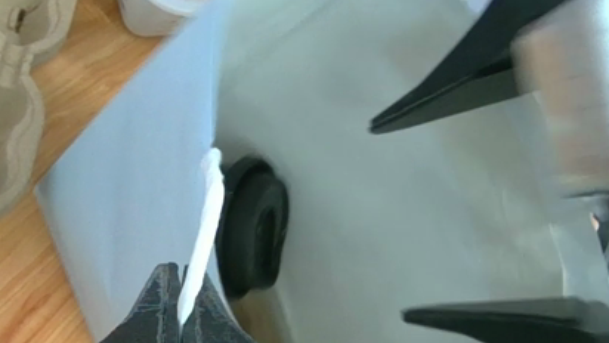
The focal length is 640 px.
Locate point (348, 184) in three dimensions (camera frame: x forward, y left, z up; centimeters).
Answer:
(37.7, -2.3, -0.8)

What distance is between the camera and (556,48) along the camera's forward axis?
154 mm

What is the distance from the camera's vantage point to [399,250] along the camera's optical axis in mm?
368

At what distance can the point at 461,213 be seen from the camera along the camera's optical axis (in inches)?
13.57

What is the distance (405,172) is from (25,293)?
0.827 feet

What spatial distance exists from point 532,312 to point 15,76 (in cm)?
31.5

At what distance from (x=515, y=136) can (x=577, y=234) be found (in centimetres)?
5.2

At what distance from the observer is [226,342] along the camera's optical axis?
94 millimetres

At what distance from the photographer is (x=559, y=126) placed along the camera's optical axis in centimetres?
15.6

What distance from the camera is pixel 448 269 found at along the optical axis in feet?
1.154

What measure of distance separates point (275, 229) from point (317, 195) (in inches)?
1.29

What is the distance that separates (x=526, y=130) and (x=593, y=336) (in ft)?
0.449

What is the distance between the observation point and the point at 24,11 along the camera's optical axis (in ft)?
1.414

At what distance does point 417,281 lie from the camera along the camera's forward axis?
363mm

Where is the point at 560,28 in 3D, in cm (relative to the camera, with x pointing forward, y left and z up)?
(15.2, -5.4, 3.1)

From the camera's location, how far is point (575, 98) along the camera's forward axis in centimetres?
15.1

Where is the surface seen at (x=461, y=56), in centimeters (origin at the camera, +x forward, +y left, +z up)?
(25.6, -5.7, 4.3)
